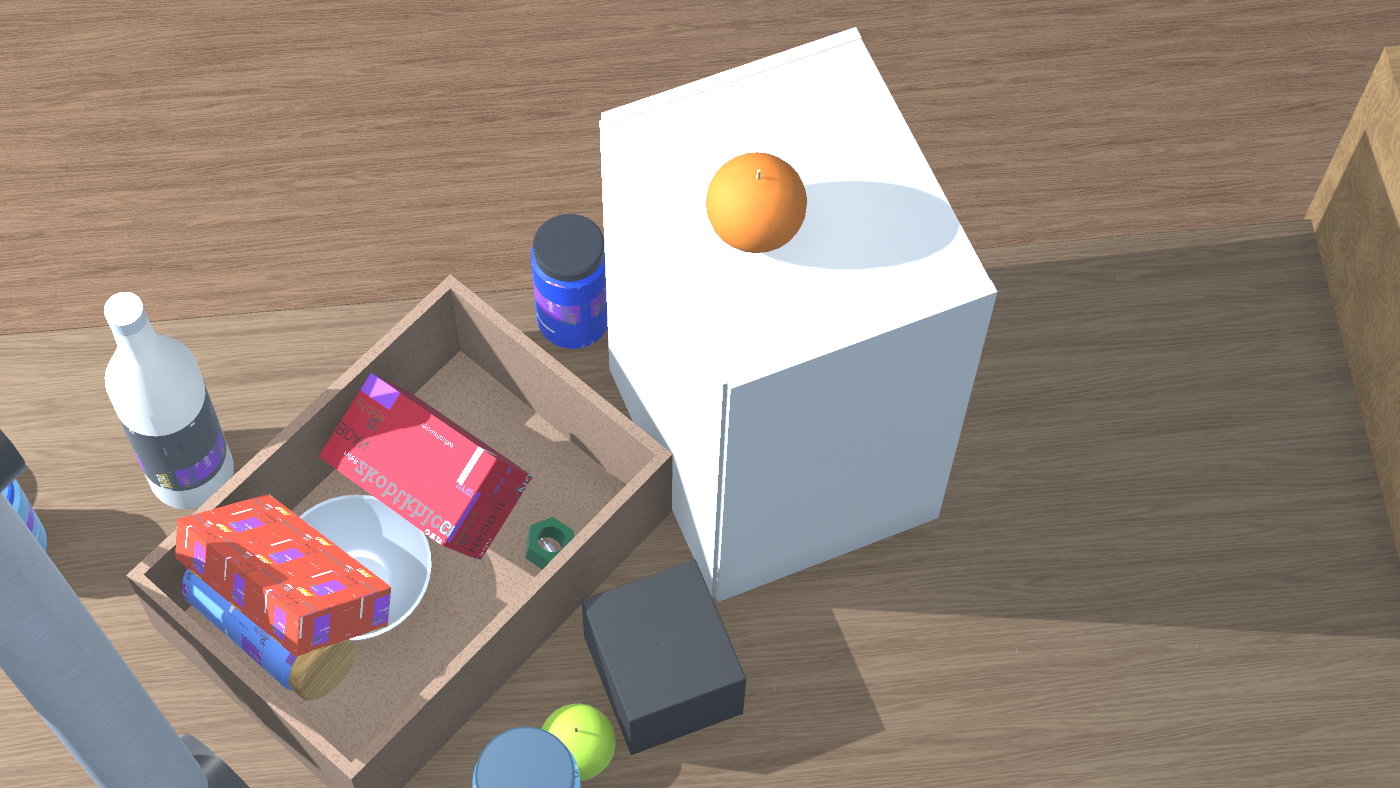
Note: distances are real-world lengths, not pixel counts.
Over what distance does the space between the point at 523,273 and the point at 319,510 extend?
1.15 m

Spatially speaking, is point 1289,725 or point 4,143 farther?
point 4,143

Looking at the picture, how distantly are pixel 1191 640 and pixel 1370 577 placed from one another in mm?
174

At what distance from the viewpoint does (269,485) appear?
2.04 meters

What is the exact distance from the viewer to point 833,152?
5.907ft

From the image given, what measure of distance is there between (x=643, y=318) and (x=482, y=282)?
1271mm

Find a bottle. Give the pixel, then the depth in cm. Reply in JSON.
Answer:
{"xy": [164, 408], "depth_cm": 194.2}

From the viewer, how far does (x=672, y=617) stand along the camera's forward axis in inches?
77.86

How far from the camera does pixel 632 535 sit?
6.782ft

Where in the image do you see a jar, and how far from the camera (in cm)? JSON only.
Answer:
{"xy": [570, 281], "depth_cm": 207.5}

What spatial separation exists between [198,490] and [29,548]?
54.0cm

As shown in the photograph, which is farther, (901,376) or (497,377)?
(497,377)

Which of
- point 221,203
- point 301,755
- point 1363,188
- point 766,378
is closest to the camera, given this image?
point 766,378

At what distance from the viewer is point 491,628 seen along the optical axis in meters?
1.94

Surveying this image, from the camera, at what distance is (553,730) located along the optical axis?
1968 mm

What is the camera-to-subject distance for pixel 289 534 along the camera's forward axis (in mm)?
1956

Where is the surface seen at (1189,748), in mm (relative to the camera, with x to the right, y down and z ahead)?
(416, 301, 2026)

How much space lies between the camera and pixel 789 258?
1759 millimetres

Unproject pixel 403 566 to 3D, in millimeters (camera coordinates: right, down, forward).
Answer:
(-258, 150, 2075)
